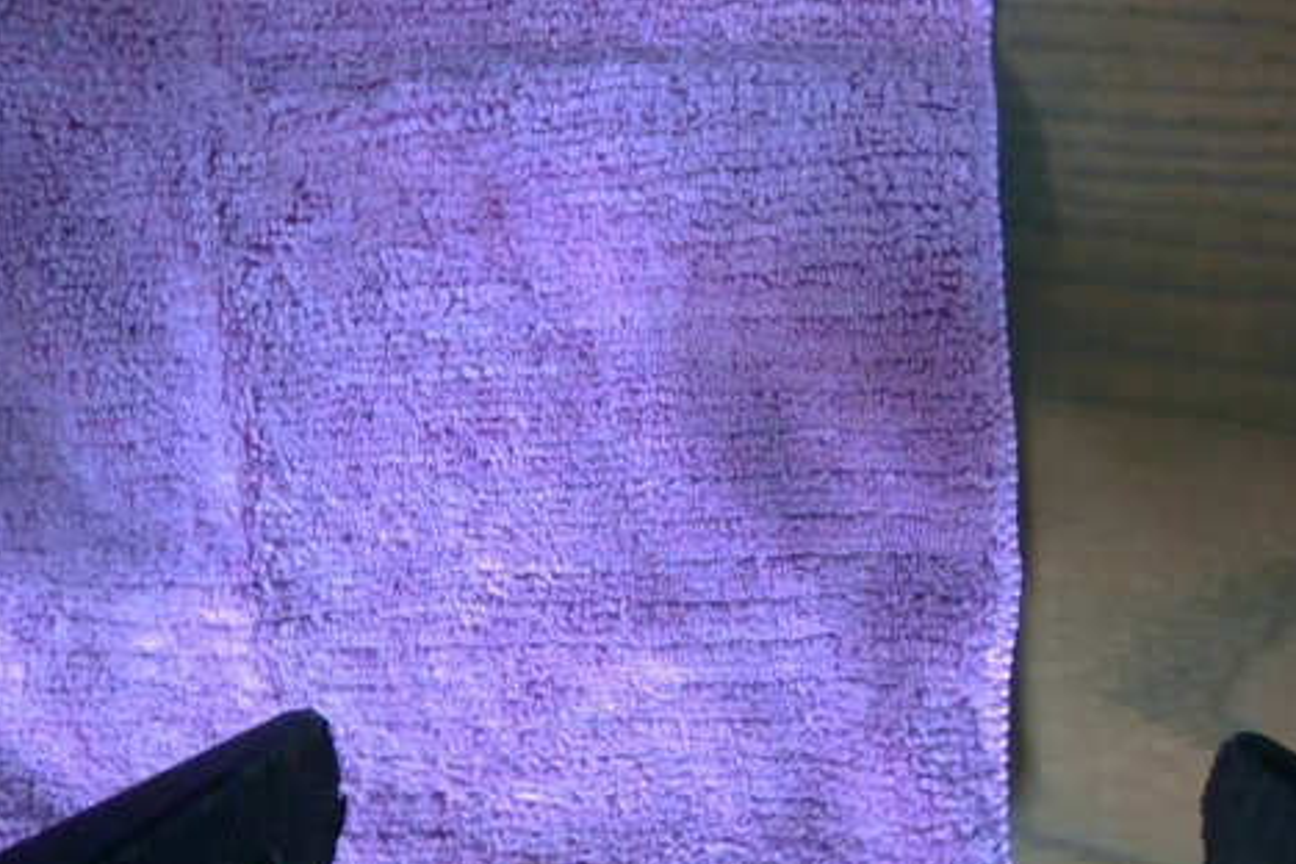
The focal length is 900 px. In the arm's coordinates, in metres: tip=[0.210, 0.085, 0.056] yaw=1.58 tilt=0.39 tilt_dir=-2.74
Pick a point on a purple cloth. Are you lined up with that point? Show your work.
Purple cloth: at (452, 422)
Spot straight below the gripper: (826, 637)
Gap right in the picture: about -0.072 m
Gap up in the picture: about 0.039 m
Picture right, in the arm's axes = (cos(yaw), sin(yaw)) = (cos(1.58), sin(1.58)) = (-0.009, 1.000)
Picture up, in the arm's axes = (-sin(yaw), cos(yaw)) = (-1.000, -0.009)
Move = gap right * picture right + gap up * picture up = -0.072 * (-0.009, 1.000) + 0.039 * (-1.000, -0.009) = (-0.038, -0.072) m
New position = tip + move = (0.210, 0.085) + (-0.038, -0.072) = (0.172, 0.013) m
Distance to move = sqrt((-0.038)^2 + (-0.072)^2) = 0.081 m
Lined up (within 0.02 m)? 0.081 >= 0.02, so no
